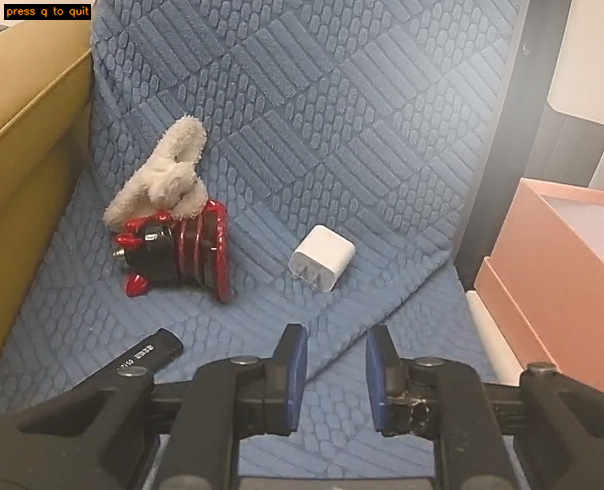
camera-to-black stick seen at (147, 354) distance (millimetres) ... 335
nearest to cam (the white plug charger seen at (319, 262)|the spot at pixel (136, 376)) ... spot at pixel (136, 376)
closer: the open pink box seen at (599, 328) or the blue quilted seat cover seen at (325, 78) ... open pink box
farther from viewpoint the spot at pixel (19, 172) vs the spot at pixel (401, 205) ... spot at pixel (401, 205)
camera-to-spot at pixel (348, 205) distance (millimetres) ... 469
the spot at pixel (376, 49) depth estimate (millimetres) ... 407
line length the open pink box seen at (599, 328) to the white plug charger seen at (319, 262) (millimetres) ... 233
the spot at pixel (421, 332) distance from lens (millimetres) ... 417
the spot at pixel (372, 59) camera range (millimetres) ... 410
